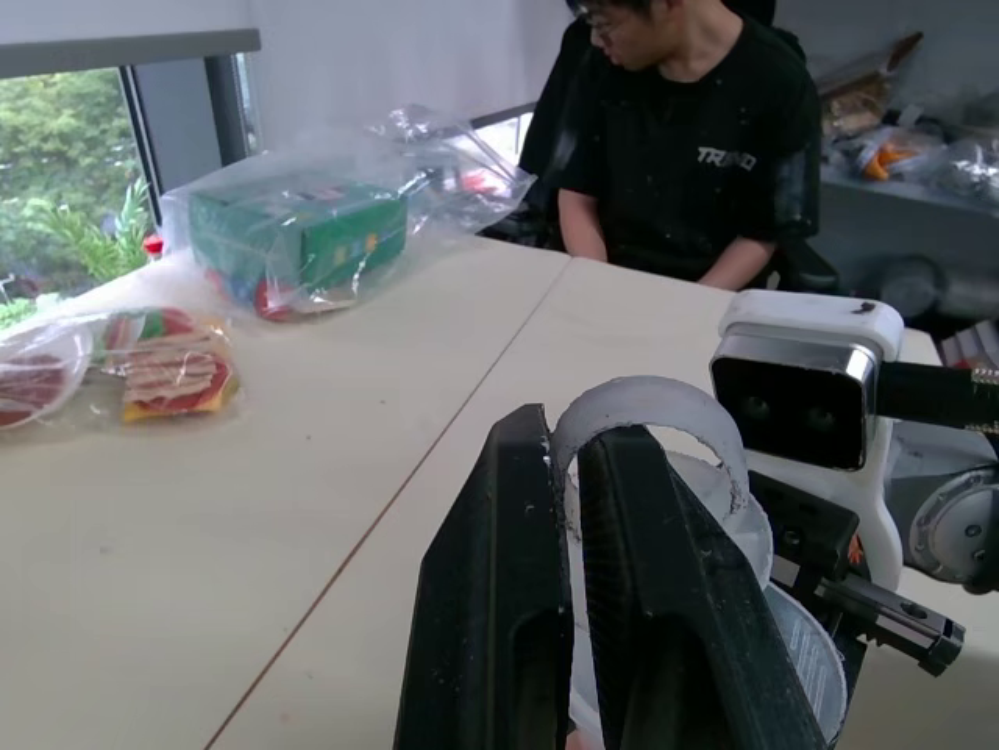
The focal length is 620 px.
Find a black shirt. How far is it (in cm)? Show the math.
Position in the image: (692, 167)
Edges: (594, 196), (818, 113)
Apparent span = sqrt((818 - 594)^2 + (196 - 113)^2) = 239 px
Actual span: about 37.6 cm
Distance = focal length * actual span / apparent span = 620 * 37.6 / 239 = 97.5 cm
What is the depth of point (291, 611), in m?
0.317
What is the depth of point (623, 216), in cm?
108.8
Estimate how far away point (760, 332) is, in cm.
17.6
